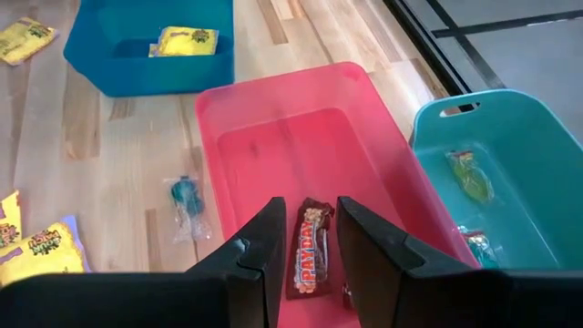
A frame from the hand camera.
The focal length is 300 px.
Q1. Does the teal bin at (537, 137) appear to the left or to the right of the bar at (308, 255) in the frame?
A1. right

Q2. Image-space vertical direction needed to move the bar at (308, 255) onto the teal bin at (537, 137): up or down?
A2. up

